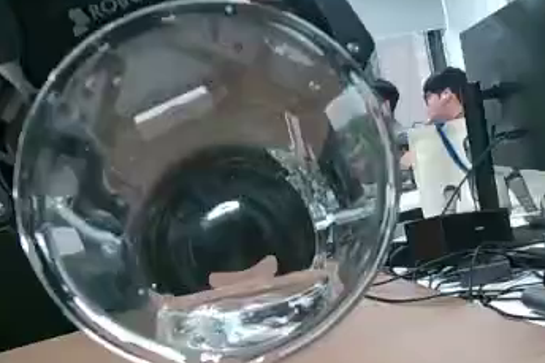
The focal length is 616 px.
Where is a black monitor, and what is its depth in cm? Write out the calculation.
Position in the image: (528, 73)
Edge pixels: (508, 3), (536, 171)
Size in the image = sqrt((536 - 508)**2 + (171 - 3)**2) = 170 px
True size ~ 31.9 cm
Distance from the camera = focal length * true size / size in the image = 616 * 31.9 / 170 = 115.6 cm
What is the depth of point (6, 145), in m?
0.24
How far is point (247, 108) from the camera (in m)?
0.19
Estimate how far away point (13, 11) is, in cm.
21.8
